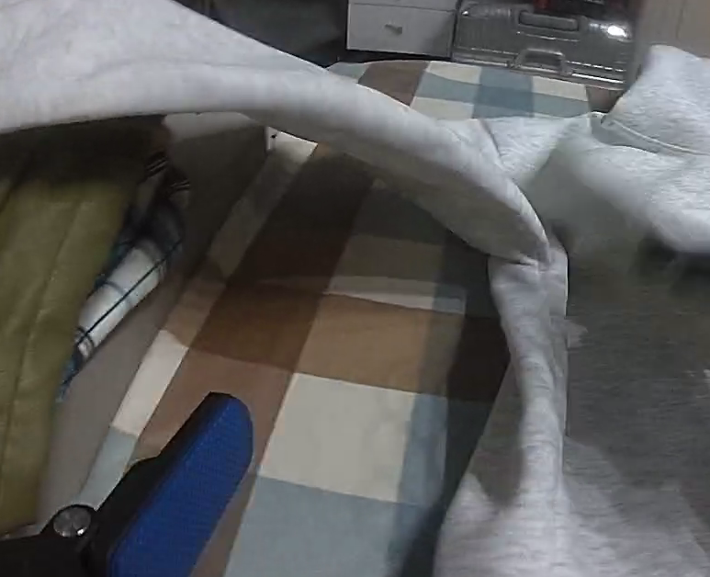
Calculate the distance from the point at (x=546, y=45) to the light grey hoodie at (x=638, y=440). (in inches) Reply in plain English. Close to 50.1in.
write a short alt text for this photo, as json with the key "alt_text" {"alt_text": "a pale grey garment held up over a checked cloth, with a blue-padded gripper finger at the lower left"}
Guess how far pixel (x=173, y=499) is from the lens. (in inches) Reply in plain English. Around 3.5in.
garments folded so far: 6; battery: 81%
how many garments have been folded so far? 6 garments have been folded so far.
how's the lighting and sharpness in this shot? it's fairly dim and a bit soft, with some blur on the right side.
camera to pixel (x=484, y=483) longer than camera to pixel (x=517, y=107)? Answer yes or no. No
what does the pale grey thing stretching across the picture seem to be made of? soft, sweatshirt-like fabric
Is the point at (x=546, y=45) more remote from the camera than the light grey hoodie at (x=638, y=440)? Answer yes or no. Yes
